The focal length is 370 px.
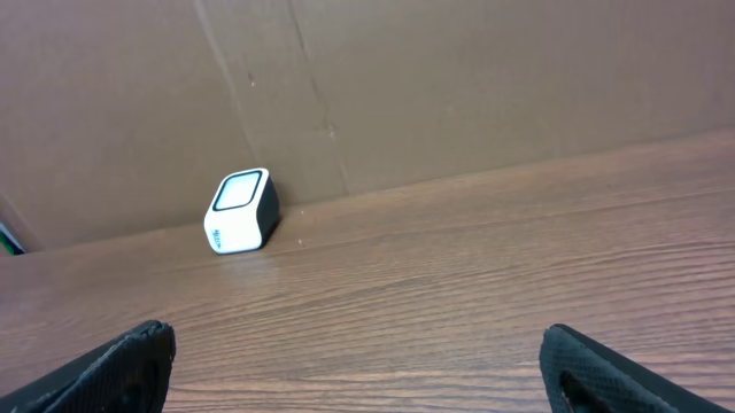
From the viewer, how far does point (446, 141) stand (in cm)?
60.6

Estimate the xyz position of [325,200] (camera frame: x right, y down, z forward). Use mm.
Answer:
(-71, -9, 687)

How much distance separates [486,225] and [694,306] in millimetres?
216

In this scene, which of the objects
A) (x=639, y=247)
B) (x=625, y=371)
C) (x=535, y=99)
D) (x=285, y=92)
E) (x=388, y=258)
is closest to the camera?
(x=625, y=371)

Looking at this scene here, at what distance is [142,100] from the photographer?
25.68 inches

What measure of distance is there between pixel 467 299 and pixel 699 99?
18.87 inches

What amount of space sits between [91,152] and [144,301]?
0.39 m

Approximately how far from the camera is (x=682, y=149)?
0.52 m

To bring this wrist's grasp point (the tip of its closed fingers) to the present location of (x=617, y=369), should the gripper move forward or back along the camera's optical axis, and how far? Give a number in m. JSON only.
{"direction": "back", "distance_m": 0.024}

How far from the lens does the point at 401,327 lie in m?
0.35

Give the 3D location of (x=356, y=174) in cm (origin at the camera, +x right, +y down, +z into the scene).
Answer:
(-1.3, -5.3, 65.6)

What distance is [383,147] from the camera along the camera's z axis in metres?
0.62

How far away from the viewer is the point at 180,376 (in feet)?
1.19

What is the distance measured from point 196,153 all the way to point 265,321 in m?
0.41

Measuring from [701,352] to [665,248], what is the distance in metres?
0.13

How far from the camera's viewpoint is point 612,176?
501 mm

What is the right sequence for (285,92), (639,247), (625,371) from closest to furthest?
(625,371)
(639,247)
(285,92)

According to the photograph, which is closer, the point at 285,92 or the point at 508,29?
the point at 508,29

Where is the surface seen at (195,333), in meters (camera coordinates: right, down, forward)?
(-0.192, 0.146, 0.422)

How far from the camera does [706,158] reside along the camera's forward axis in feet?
1.58

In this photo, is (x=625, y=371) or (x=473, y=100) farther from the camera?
(x=473, y=100)

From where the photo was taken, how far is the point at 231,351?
0.38 meters

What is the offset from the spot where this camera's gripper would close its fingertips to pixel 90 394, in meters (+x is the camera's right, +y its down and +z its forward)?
(-0.048, -0.002, -0.030)

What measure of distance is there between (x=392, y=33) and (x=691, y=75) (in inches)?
16.63

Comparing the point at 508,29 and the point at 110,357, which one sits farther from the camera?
the point at 508,29

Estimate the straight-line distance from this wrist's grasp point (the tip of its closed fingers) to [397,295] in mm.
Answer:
308

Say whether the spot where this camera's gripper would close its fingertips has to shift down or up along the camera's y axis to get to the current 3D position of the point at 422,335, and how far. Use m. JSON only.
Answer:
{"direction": "down", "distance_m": 0.083}
